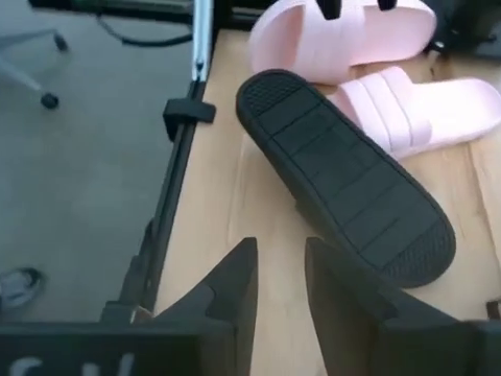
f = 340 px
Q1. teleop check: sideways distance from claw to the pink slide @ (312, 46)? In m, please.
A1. right 0.060 m

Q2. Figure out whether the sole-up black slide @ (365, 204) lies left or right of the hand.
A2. right

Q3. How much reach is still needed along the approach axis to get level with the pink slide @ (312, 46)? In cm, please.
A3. 33.8 cm

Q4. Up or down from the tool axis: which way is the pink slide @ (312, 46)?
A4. up

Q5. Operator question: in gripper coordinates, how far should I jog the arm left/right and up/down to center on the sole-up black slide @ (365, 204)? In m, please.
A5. right 0.091 m, down 0.063 m

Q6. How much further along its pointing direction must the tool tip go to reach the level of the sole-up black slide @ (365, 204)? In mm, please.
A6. 183 mm

